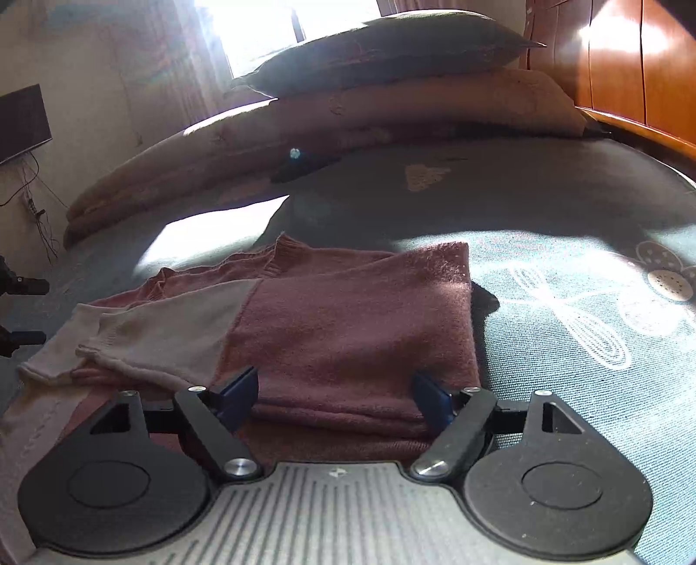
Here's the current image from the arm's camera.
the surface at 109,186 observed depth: 96.2 cm.
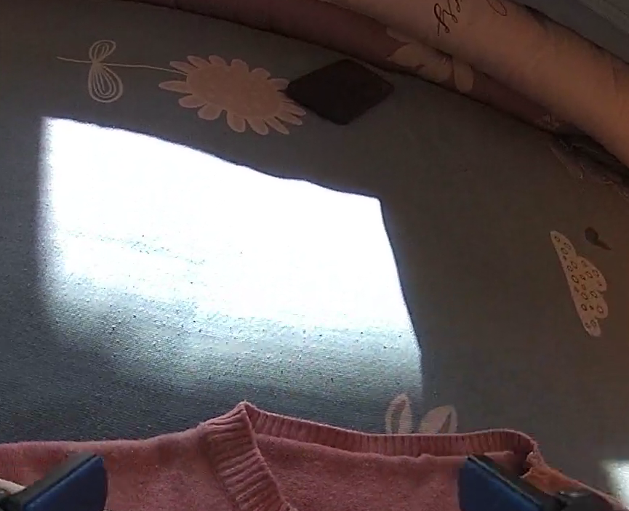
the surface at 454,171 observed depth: 56.1 cm.
